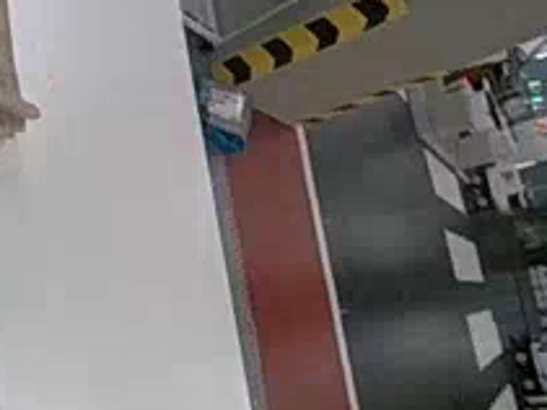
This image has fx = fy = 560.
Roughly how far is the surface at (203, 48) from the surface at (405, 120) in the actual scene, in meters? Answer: 4.3
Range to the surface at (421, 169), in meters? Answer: 6.3
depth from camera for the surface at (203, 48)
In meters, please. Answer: 2.3
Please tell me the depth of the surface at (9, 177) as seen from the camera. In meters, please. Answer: 0.3
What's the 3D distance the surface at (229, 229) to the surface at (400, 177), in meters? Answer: 3.4
